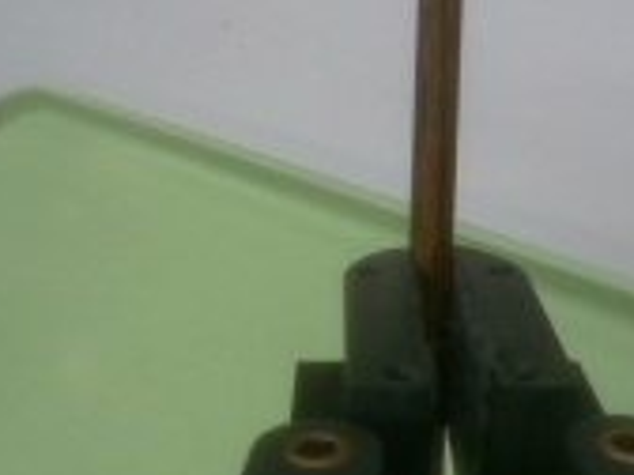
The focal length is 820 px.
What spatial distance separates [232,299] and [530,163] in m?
0.117

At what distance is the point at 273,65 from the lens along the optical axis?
36.9cm

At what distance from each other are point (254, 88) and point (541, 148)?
5.38 inches

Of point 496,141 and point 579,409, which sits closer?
point 579,409

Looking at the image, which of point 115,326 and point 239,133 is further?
point 239,133

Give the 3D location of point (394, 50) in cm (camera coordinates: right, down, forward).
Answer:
(3.3, -7.8, 34.4)

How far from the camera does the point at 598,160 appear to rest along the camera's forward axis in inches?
10.82

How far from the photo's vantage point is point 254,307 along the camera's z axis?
0.295 m

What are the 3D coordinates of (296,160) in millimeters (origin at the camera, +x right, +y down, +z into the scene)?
(-8, -31, 330)

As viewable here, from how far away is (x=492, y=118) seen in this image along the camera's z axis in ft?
0.995

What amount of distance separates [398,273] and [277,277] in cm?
20.2

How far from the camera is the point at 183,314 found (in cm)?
30.6

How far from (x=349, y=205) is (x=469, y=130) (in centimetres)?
5.4

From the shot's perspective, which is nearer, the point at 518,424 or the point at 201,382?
the point at 518,424

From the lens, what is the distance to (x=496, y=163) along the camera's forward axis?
11.46 inches

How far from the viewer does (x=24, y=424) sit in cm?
30.8

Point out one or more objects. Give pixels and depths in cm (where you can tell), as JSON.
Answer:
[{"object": "thin brown chopstick", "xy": [439, 35]}, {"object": "green tray", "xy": [28, 375], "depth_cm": 32.1}]

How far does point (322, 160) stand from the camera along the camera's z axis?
32.5 cm
